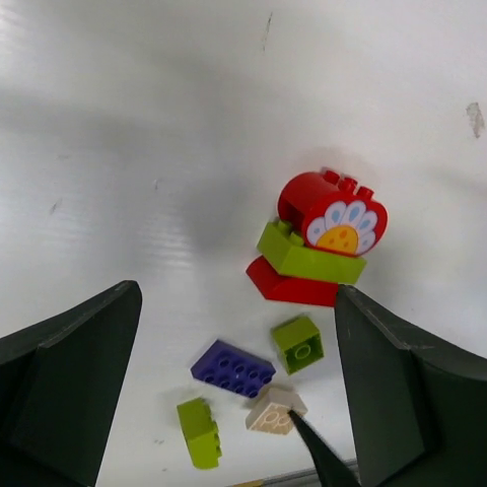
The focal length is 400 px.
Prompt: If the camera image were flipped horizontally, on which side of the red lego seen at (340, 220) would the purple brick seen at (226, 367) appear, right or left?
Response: right

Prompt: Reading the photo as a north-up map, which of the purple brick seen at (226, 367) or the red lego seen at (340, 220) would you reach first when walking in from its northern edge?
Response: the red lego

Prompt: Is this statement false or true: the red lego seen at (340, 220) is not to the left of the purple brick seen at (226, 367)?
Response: true

